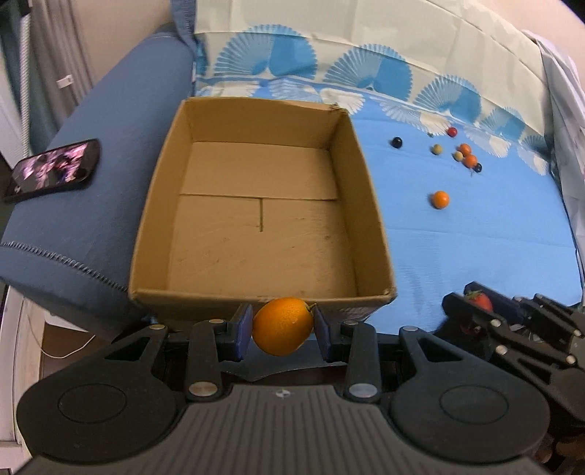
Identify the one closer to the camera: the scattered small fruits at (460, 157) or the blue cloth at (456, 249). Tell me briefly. The blue cloth.
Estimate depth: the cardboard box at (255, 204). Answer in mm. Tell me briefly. About 429 mm.
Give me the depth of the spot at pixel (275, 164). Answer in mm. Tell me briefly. I'd estimate 474 mm.
